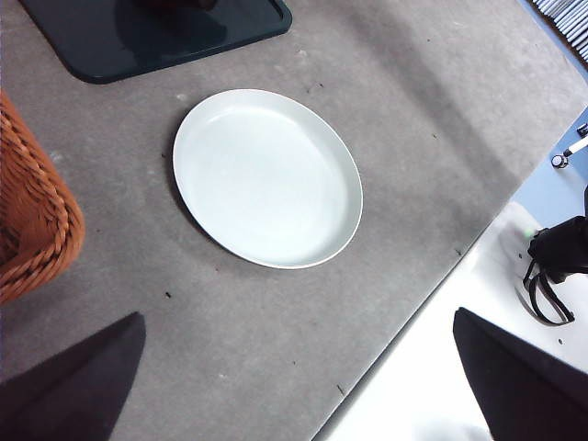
> Distance the end effector must still advance to draw level with the plate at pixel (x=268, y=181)? Tell me briefly.
Something like 28.0 cm.
> Please say if the plate is on the left or right of the tool. Tell me briefly.
Pretty sure it's left.
> Sideways distance, fingertips to the wicker basket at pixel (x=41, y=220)? Tell me briefly.
15.8 cm to the left, roughly.
> How much more must the gripper move forward for its fingers to be level with the wicker basket? Tell me briefly.
Looks like 13.3 cm.
